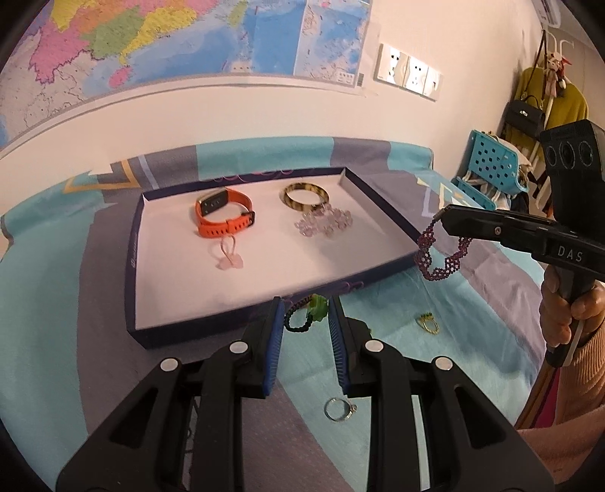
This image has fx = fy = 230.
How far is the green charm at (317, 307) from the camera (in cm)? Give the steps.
Actual span ≈ 1.5 cm
Edge pixels: (316, 321), (318, 295)
Span in pixels = √((318 - 316)² + (321 - 295)²) = 26 px
Depth = focal length × actual span / span in pixels = 230 × 1.5 / 26 = 13.3 cm
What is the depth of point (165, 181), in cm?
30.4
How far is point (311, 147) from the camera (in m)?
0.40
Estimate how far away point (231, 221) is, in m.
0.23
